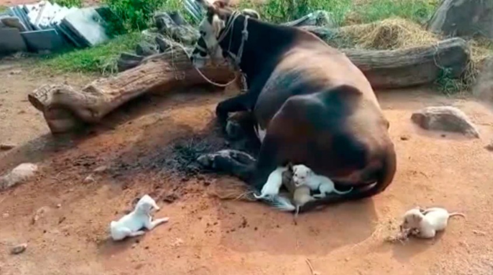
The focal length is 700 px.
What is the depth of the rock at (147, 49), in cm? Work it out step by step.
Opposite edges: (135, 48), (158, 48)
Physical size ~ 25.6 cm
Size in pixels = 158 - 135 = 23 px
Distance = focal length * physical size / size in pixels = 700 * 25.6 / 23 = 779.1 cm
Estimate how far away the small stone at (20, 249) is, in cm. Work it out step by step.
Opposite edges: (10, 251), (27, 246)
Physical size ~ 11.9 cm
Size in pixels = sqrt((27 - 10)**2 + (251 - 246)**2) = 18 px
Distance = focal length * physical size / size in pixels = 700 * 11.9 / 18 = 462.8 cm
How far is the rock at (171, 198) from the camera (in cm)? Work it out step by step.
Opposite edges: (163, 201), (177, 194)
Physical size ~ 11.3 cm
Size in pixels = sqrt((177 - 163)**2 + (201 - 194)**2) = 16 px
Distance = focal length * physical size / size in pixels = 700 * 11.3 / 16 = 494.4 cm
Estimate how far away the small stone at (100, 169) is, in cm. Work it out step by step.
Opposite edges: (93, 172), (107, 166)
Physical size ~ 12.5 cm
Size in pixels = sqrt((107 - 93)**2 + (172 - 166)**2) = 15 px
Distance = focal length * physical size / size in pixels = 700 * 12.5 / 15 = 583.3 cm
